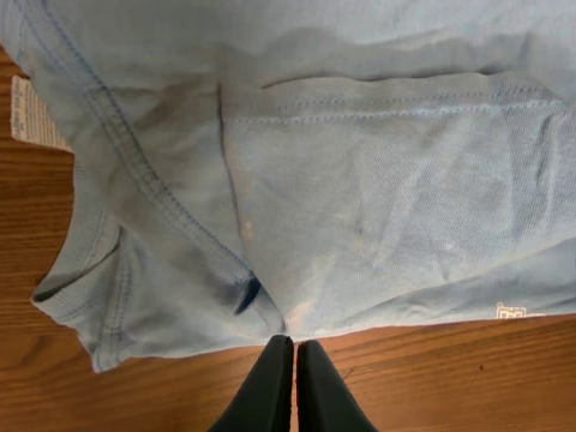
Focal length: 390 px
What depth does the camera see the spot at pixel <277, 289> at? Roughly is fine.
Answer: about 7 inches
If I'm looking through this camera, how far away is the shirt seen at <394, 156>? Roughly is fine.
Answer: about 6 inches
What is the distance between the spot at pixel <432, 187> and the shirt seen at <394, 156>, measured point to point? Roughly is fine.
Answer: about 1 inch
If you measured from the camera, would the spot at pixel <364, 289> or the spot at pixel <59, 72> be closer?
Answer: the spot at pixel <59, 72>
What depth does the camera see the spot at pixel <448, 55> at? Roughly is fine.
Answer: about 6 inches
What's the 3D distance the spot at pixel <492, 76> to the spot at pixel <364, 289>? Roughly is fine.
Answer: about 4 inches
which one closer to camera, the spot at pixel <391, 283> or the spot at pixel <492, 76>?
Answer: the spot at pixel <492, 76>
